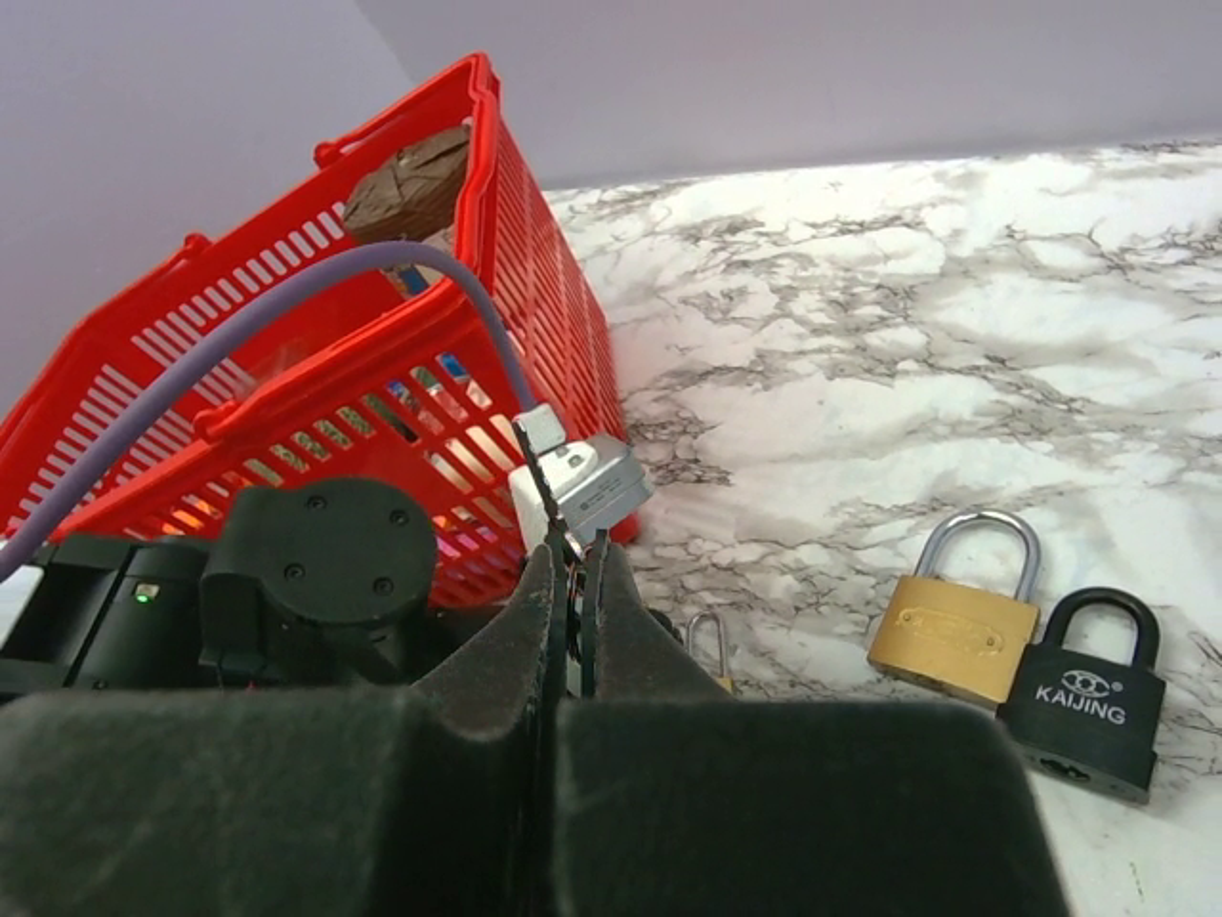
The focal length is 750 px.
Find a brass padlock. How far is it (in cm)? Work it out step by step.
Location: (951, 639)
Edge pixels: (907, 575), (1033, 630)
Span in the image = √((1033 - 907)² + (630 - 575)²) = 137 px
Real span ≈ 6.2 cm
Distance from the camera = focal length × real span / span in the image = 750 × 6.2 / 137 = 33.9 cm
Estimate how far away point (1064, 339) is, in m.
0.44
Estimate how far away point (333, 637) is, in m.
0.23
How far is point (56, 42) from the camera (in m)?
0.66
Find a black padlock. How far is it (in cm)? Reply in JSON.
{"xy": [1079, 715], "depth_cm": 30.1}
